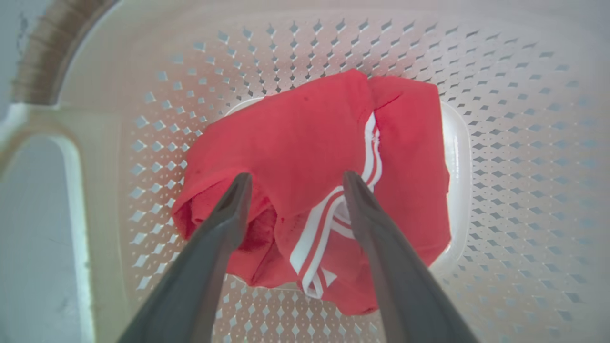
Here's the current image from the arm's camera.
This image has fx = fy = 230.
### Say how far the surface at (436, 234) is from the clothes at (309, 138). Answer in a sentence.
The real-world distance between the surface at (436, 234) and the clothes at (309, 138) is approximately 4.3 inches.

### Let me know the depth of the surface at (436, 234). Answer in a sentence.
From the viewpoint of this photo, the surface at (436, 234) is 6.2 inches away.

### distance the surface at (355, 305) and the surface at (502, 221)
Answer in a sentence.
Going straight from the surface at (355, 305) to the surface at (502, 221) covers 6.3 inches.

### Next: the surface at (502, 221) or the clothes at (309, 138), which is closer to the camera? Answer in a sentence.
In the depth comparison of the surface at (502, 221) and the clothes at (309, 138), the closer one is the clothes at (309, 138).

